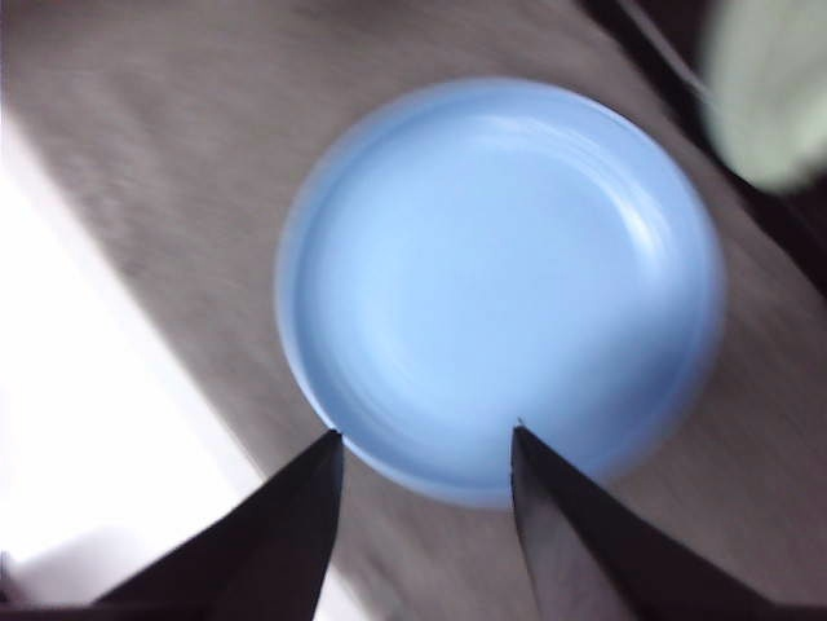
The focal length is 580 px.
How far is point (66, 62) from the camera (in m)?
0.304
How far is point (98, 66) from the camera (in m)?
0.304
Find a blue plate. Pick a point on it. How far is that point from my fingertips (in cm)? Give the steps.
Where the fingertips would meet: at (428, 448), depth ≈ 12.3 cm
Blue plate: at (498, 261), depth ≈ 29.2 cm
Forward = object depth − fingertip depth = 29.2 − 12.3 = 16.9 cm
Right of the fingertips ≈ 3.6 cm
Down from the fingertips ≈ -5.3 cm
Straight-line distance = √(forward² + right² + down²) = √(16.9² + 3.6² + (-5.3)²) = 18.1 cm
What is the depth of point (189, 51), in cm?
30.5
